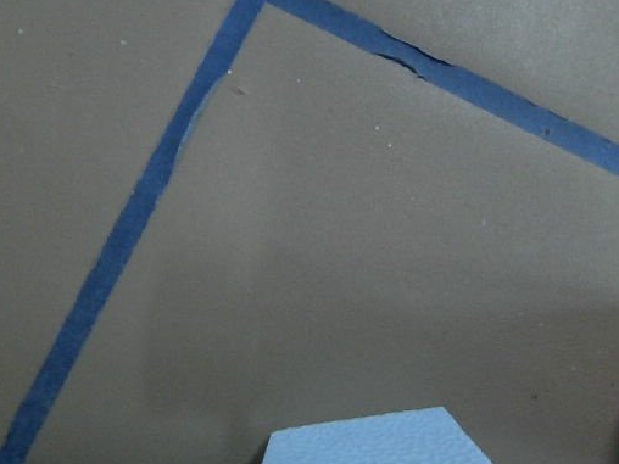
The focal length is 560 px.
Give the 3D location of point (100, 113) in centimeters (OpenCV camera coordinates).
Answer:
(-7.1, -4.0, 19.7)

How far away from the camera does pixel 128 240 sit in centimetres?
19.5

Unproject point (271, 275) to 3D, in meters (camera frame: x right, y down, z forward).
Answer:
(-0.013, 0.015, 0.193)

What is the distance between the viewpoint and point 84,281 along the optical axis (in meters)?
0.20

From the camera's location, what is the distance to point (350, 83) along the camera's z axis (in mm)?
195

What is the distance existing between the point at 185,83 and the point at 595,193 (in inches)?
5.75

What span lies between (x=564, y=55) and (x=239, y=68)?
11.3 centimetres

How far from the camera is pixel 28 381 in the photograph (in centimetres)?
19.4

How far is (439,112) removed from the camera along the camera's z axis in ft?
0.63

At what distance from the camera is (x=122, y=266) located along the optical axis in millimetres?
194

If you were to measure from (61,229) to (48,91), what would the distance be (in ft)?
0.16

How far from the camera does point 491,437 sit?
0.615 feet

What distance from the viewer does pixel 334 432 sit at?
178 mm

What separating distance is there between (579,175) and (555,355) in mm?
62

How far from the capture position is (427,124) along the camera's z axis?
19.3 centimetres

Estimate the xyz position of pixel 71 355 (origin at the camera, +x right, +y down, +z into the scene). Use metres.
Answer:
(-0.080, 0.042, 0.194)

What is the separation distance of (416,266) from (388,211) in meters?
0.02

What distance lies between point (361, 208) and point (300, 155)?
1.10 inches
